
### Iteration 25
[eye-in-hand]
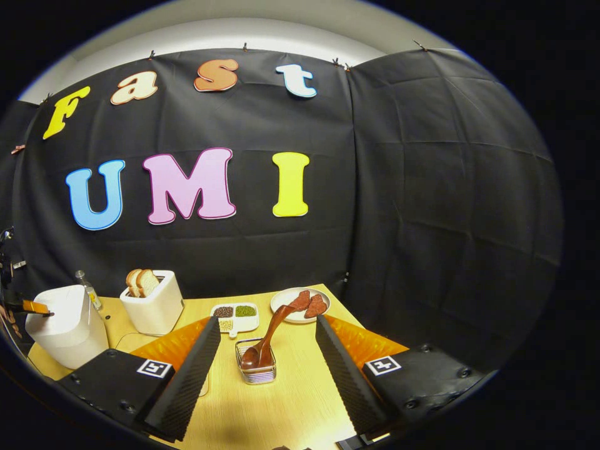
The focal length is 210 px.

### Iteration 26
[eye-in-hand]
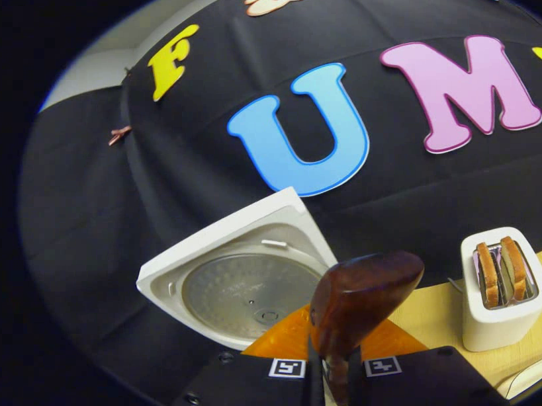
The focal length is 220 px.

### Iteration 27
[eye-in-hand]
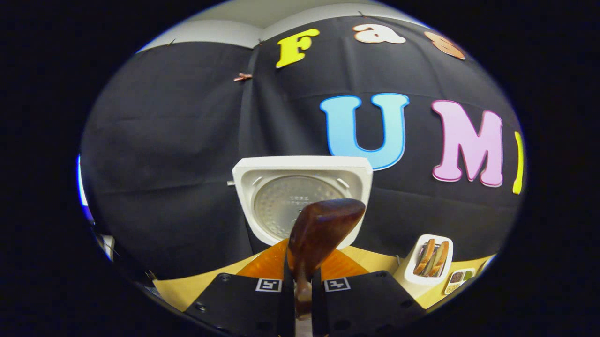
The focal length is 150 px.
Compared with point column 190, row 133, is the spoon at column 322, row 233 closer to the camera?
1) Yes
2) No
1
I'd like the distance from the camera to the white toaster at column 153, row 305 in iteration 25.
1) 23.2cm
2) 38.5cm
2
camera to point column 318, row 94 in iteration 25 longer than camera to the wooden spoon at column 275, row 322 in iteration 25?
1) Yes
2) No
1
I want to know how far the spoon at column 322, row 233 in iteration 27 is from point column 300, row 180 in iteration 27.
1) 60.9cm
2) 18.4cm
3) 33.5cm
2
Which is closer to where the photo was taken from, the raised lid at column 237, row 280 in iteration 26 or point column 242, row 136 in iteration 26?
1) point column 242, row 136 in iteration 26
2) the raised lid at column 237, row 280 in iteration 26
2
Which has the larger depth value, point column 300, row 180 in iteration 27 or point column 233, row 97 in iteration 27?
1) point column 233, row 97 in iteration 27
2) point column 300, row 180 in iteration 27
1
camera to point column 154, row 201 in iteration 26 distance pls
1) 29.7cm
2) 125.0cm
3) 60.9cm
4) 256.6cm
3
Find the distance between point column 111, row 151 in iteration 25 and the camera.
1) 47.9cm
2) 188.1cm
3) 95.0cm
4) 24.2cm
1
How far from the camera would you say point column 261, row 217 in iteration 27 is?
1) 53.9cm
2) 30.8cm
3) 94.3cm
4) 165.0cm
2
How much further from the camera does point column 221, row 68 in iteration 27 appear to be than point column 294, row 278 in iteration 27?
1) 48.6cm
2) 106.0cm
1
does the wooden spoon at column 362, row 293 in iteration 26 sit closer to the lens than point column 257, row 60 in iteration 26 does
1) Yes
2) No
1
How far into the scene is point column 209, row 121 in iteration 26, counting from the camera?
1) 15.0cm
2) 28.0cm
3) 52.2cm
3
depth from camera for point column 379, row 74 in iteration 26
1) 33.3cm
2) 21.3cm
1
